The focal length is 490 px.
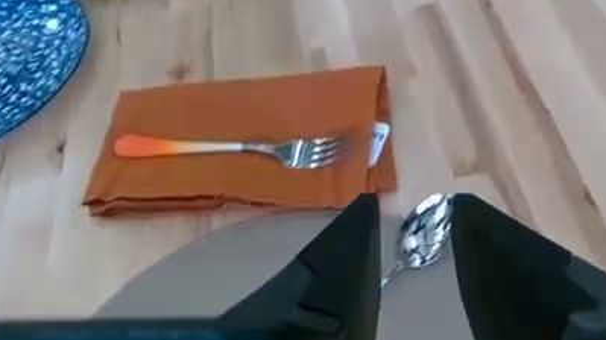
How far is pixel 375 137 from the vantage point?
0.366 meters

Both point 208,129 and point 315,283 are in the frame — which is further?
point 208,129

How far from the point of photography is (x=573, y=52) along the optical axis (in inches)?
15.12

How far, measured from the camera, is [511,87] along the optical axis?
380 millimetres

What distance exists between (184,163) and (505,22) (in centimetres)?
29.8

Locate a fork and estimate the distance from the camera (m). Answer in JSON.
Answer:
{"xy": [243, 149], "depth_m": 0.388}

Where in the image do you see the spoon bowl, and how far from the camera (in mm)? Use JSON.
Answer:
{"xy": [421, 226], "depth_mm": 338}

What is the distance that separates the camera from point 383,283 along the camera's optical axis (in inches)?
12.73

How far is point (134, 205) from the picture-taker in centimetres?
38.9

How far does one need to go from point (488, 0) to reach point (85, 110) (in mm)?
378

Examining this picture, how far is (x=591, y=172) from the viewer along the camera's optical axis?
0.329 m

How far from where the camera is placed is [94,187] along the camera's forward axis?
15.77 inches

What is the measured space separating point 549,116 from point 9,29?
1.685 ft

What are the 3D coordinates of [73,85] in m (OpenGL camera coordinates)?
(-0.210, 0.079, -0.485)

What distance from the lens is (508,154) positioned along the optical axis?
0.352 metres

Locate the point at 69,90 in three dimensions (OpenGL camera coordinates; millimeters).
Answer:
(-212, 74, -483)

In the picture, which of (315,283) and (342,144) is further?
(342,144)

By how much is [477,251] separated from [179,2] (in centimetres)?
49.7
